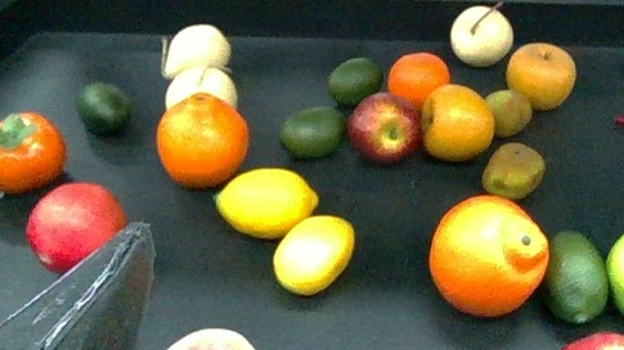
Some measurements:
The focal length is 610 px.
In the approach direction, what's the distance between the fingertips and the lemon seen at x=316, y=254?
32.6cm forward.
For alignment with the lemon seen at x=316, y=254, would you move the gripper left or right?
Confirmed: left.
